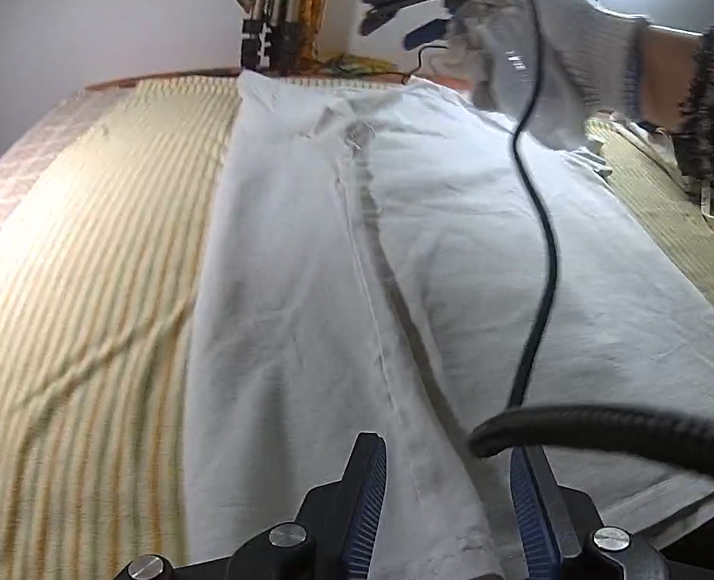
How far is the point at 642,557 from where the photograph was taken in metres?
0.059

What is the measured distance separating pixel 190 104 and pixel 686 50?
0.457 m

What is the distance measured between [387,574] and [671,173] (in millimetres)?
540

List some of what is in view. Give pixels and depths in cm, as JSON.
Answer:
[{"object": "white cotton T-shirt", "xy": [475, 251], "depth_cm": 29.3}]

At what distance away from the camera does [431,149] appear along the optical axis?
405 millimetres

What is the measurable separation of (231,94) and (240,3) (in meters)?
0.145

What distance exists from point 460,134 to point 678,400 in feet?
1.069

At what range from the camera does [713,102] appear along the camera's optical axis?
0.167 m

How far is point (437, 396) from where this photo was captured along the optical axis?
205mm

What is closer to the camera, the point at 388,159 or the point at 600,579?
the point at 600,579

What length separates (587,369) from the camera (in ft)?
0.729

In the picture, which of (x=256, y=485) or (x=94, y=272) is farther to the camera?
(x=94, y=272)

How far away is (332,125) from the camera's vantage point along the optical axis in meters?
0.410

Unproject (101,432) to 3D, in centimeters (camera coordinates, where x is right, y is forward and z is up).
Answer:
(-11.3, 17.9, -5.8)

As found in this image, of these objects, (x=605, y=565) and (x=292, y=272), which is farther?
(x=292, y=272)

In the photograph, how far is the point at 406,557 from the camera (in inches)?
5.84

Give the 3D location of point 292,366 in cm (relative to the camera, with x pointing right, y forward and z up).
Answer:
(-3.0, 21.3, -3.4)

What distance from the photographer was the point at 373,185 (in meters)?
0.342
